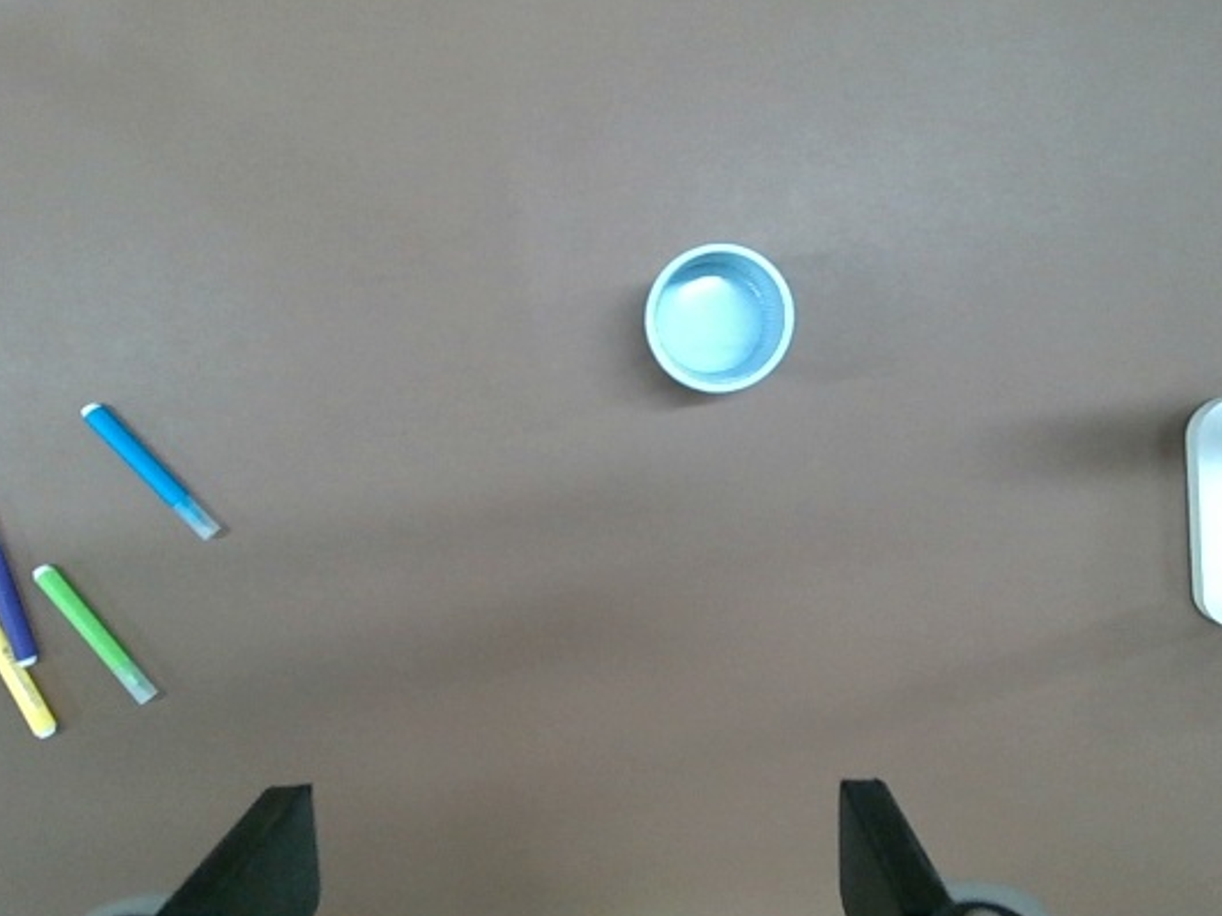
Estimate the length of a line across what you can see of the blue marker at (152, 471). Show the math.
Actual size ≈ 13.1 cm
Edges: (89, 406), (214, 535)
Apparent size = √((214 - 89)² + (535 - 406)²) = 180 px
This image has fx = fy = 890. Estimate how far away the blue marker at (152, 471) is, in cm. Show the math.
Depth = focal length · actual size / apparent size = 890 · 13.1 / 180 = 64.8 cm
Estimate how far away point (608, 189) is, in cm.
62.8
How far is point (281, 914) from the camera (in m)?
0.14
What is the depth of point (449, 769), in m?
0.70
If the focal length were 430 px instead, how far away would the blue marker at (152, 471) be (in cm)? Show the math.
Depth = focal length · actual size / apparent size = 430 · 13.1 / 180 = 31.3 cm
